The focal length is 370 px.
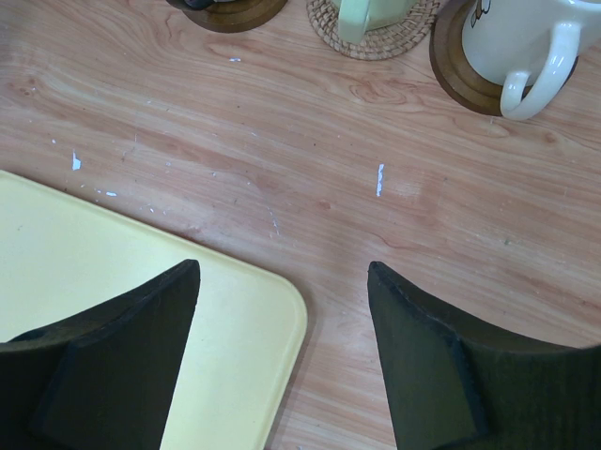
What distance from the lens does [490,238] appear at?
27.9cm

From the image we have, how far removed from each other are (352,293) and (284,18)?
23.4 centimetres

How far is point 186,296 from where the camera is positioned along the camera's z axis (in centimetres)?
13.2

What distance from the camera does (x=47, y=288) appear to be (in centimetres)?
29.5

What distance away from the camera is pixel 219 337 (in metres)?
0.28

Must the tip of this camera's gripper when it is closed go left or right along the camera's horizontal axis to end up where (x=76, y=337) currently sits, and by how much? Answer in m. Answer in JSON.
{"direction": "left", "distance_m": 0.038}

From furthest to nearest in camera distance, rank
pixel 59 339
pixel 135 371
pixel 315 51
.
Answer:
pixel 315 51 → pixel 135 371 → pixel 59 339

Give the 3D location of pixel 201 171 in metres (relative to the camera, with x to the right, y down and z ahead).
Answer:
(-0.079, -0.042, 0.298)

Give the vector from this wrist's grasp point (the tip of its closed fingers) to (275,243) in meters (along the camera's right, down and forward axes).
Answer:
(-0.011, -0.003, 0.141)

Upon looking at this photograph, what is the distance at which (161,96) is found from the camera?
30.5cm

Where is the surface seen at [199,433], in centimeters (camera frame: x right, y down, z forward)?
(-7.5, 16.2, 27.8)

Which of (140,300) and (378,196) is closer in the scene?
(140,300)

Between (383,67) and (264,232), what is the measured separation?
164 mm

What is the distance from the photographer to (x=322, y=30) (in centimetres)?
29.6

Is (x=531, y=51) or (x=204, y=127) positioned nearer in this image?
(x=531, y=51)

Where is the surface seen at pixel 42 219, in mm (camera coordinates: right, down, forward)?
(-211, -2, 299)

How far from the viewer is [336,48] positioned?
29.5 cm

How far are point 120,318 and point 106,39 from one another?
1.032 ft

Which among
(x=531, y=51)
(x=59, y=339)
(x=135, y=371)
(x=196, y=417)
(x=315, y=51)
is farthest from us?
(x=315, y=51)

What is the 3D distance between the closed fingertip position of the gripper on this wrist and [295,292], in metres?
0.13

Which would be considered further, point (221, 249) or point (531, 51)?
point (221, 249)

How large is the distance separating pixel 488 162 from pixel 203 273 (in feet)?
0.79

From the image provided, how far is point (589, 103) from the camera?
282 mm

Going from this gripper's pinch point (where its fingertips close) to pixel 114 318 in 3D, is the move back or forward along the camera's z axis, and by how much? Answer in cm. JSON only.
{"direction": "back", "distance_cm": 6.3}

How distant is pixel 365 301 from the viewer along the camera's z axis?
0.28 metres

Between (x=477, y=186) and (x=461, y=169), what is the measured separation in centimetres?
1.8

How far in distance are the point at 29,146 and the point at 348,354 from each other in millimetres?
318
